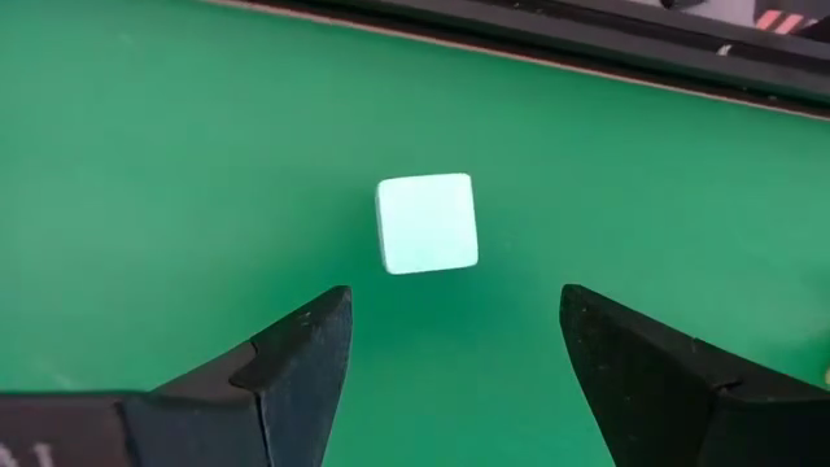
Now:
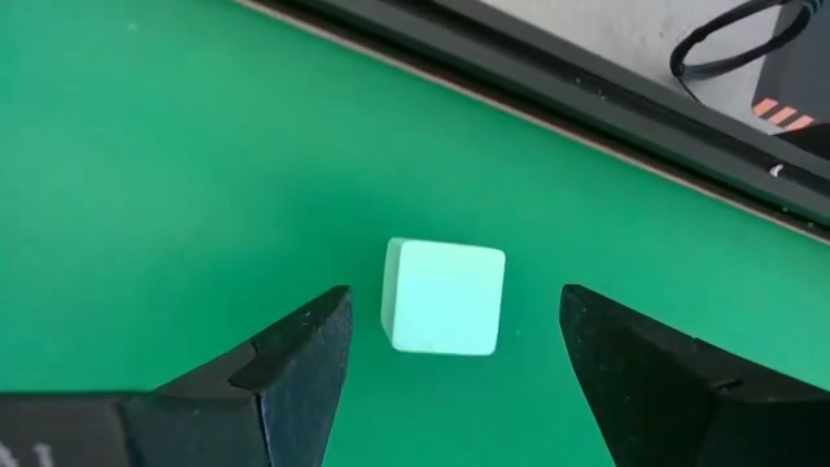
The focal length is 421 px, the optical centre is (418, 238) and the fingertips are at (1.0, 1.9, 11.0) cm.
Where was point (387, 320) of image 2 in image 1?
[381, 251]
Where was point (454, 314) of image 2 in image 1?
[434, 234]
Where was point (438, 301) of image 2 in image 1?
[418, 225]
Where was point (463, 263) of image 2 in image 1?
[434, 191]
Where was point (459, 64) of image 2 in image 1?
[413, 13]
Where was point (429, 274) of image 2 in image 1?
[406, 203]
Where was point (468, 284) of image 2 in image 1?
[441, 207]
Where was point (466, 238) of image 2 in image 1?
[438, 170]
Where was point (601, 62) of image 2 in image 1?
out of view
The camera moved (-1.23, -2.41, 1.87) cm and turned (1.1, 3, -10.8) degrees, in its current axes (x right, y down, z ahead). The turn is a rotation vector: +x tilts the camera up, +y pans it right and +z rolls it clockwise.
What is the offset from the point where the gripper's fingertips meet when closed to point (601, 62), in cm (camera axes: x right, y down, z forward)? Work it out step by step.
In image 1: out of view, so can't triangulate
Estimated depth ≈ 13.3 cm
Right of the camera = (x - centre x) × depth / focal length = (601 - 418) × 13.3 / 421 = 5.8 cm
Down from the camera = (y - centre y) × depth / focal length = (62 - 238) × 13.3 / 421 = -5.6 cm
Offset = (right, down, depth) - fingertips = (5.8, -5.6, 13.3) - (1.0, 1.9, 11.0) = (4.8, -7.5, 2.3) cm
Between the fingers? no
